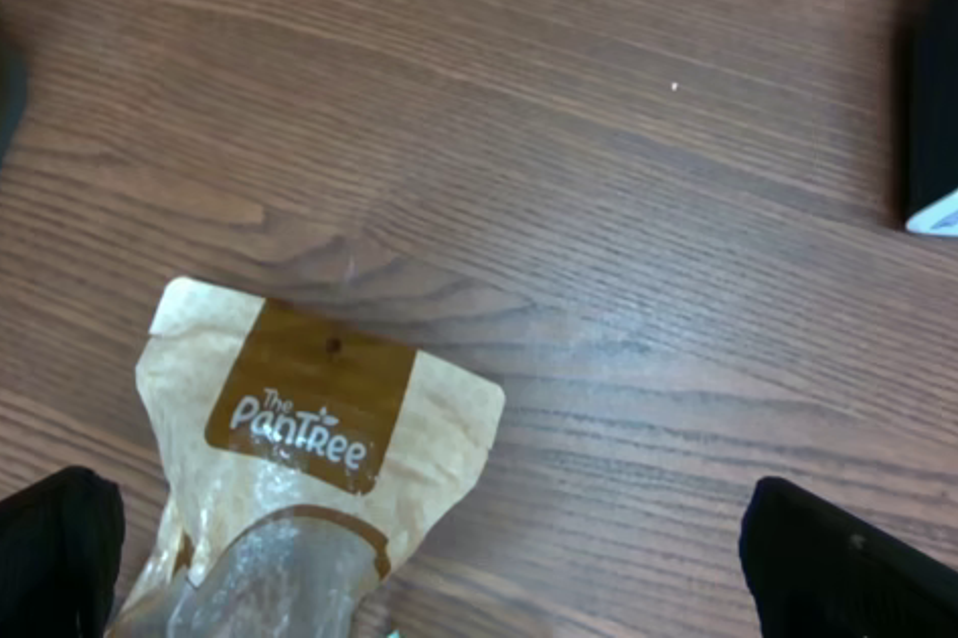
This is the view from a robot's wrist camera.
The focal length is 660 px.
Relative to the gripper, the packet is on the left.
